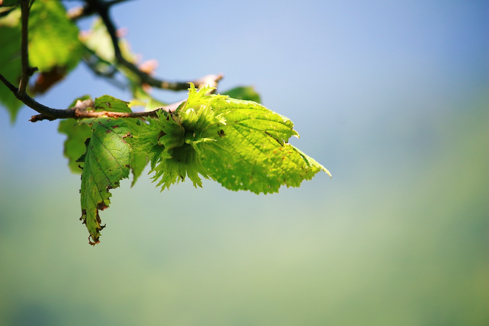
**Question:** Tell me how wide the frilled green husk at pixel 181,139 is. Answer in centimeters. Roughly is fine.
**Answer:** 5

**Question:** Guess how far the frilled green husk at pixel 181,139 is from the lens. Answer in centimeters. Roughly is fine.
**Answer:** 21

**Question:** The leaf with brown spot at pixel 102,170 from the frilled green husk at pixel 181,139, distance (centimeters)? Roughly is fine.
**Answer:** 4

